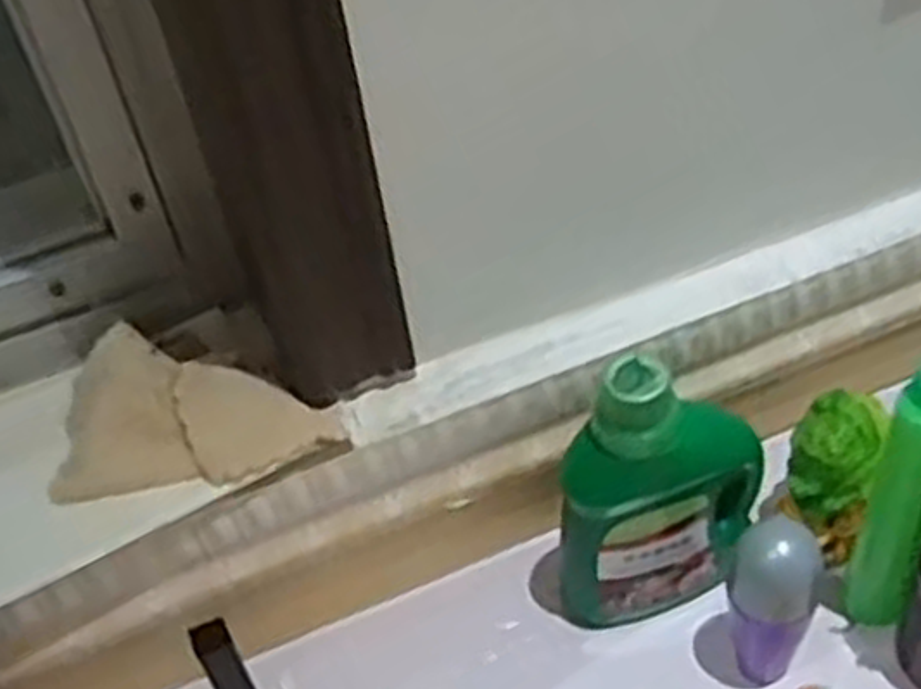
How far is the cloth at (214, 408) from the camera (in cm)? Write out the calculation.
Edges: (65, 434), (348, 434)
Physical size ≈ 14.1 cm
Size in pixels = 348 - 65 = 283 px
Focal length ≈ 1220 px
Depth = focal length * physical size / size in pixels = 1220 * 14.1 / 283 = 60.8 cm
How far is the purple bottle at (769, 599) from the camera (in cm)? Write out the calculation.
Edges: (789, 517), (748, 684)
Physical size ≈ 8.9 cm
Size in pixels = sqrt((789 - 748)^2 + (684 - 517)^2) = 172 px
Depth = focal length * physical size / size in pixels = 1220 * 8.9 / 172 = 63.1 cm
